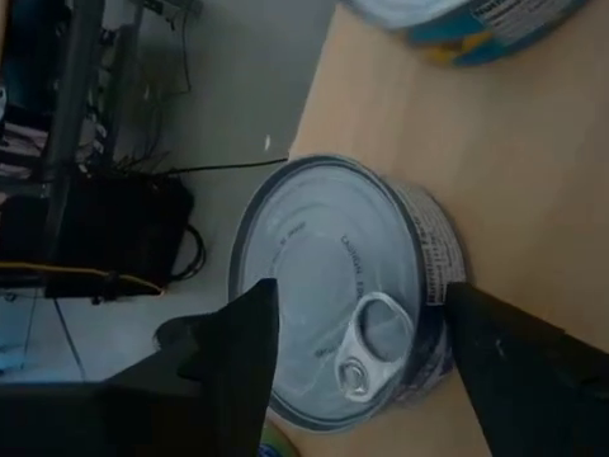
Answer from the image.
[request] Does the board @ column 582, row 191 sit on the left-hand side of the gripper in this picture?
a) No
b) Yes
[reply] a)
[request] How much more forward travel do the fingers need to be level with the board @ column 582, row 191?
[reply] 6 mm
